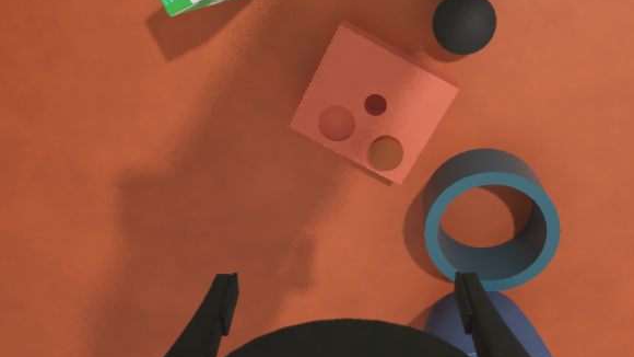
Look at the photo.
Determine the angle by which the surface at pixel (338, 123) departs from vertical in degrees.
90
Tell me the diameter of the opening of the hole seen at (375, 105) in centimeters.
1.6
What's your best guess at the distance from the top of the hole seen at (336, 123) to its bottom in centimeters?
0.7
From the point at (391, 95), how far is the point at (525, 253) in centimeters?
15.6
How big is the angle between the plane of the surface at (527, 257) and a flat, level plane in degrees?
90
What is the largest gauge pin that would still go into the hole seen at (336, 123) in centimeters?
2.7
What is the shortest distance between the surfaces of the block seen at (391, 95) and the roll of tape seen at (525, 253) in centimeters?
2.2
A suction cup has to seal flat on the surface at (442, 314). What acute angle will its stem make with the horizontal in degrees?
11
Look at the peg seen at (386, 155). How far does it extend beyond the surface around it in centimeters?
0.8
